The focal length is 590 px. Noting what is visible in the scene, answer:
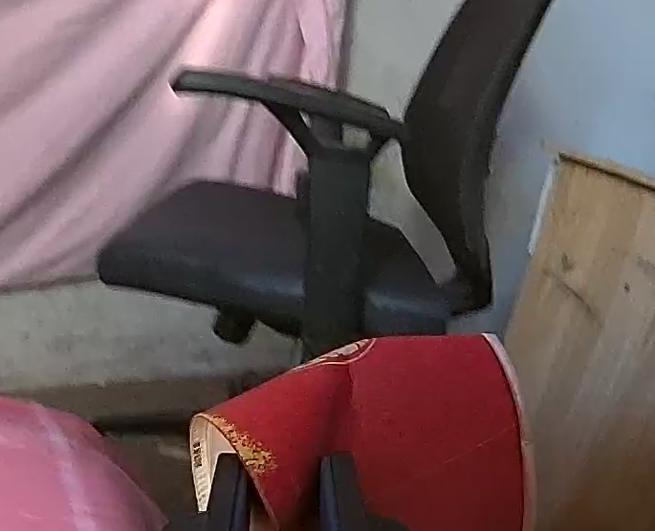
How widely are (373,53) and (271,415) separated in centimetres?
130.0

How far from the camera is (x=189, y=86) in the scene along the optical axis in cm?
49.4

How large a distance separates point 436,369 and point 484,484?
0.032 meters

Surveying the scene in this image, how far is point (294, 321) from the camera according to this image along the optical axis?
2.020ft

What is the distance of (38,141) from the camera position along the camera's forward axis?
95.2cm

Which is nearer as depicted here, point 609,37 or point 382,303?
point 382,303

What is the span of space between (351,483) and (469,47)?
745 millimetres

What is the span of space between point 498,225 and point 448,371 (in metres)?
1.677

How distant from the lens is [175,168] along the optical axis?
3.634ft

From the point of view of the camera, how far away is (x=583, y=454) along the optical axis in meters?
0.659

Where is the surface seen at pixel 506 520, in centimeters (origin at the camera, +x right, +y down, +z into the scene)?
(4.7, 6.5, 13.6)

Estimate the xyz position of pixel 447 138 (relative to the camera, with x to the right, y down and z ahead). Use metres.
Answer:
(0.143, -0.153, 0.681)

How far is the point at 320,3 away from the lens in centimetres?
111.4

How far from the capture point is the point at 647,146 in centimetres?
214.2

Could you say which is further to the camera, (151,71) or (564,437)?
(151,71)

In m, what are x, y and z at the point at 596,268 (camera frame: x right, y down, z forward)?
(0.325, -0.002, 0.659)

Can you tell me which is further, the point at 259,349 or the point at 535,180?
the point at 535,180

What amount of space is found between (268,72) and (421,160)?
48.4cm

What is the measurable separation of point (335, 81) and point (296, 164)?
0.195 meters

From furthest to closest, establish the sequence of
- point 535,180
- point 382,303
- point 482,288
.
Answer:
point 535,180 → point 482,288 → point 382,303

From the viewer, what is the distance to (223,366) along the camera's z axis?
1407 millimetres

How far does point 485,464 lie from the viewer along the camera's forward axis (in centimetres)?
13.8

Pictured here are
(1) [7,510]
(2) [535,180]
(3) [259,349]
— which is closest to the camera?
(1) [7,510]
